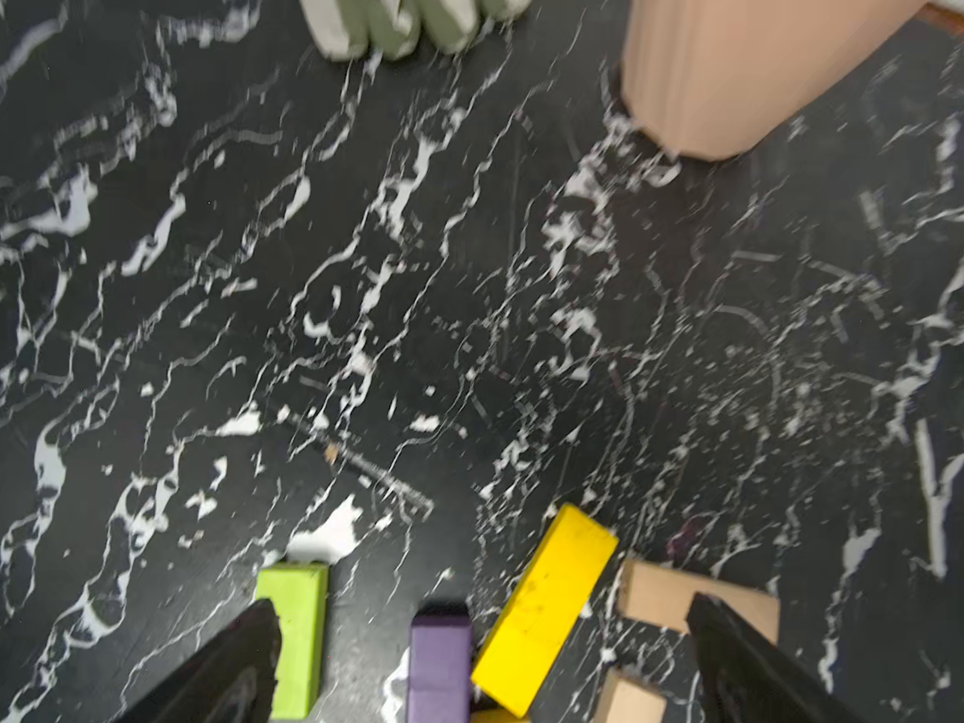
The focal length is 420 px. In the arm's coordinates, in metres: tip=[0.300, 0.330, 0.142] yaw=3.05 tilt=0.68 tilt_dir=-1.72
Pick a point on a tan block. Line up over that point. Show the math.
Tan block: at (659, 592)
Spot straight below the gripper: (479, 538)
Gap right in the image ≈ 0.089 m
Gap up in the image ≈ -0.022 m
Image right, in the arm's axes = (cos(yaw), sin(yaw)) = (cos(3.05), sin(3.05)) = (-0.996, 0.091)
Image up, in the arm's axes = (-sin(yaw), cos(yaw)) = (-0.091, -0.996)
Move = gap right × image right + gap up × image up = 0.089 × (-0.996, 0.091) + (-0.022) × (-0.091, -0.996) = (-0.087, 0.030) m
Goal = tip + move = (0.300, 0.330) + (-0.087, 0.030) = (0.213, 0.360) m
Length of the move = √((-0.087)² + 0.030²) = 0.092 m
Lined up to begin with (within 0.02 m)? 0.092 ≥ 0.02, so no
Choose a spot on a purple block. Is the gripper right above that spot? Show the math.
Purple block: at (442, 633)
Spot straight below the gripper: (479, 538)
Gap right in the image ≈ -0.017 m
Gap up in the image ≈ -0.040 m
Image right, in the arm's axes = (cos(yaw), sin(yaw)) = (cos(3.05), sin(3.05)) = (-0.996, 0.091)
Image up, in the arm's axes = (-sin(yaw), cos(yaw)) = (-0.091, -0.996)
Move = gap right × image right + gap up × image up = -0.017 × (-0.996, 0.091) + (-0.040) × (-0.091, -0.996) = (0.021, 0.038) m
Goal = tip + move = (0.300, 0.330) + (0.021, 0.038) = (0.321, 0.368) m
Length of the move = √(0.021² + 0.038²) = 0.043 m
Lined up (within 0.02 m)? 0.043 ≥ 0.02, so no
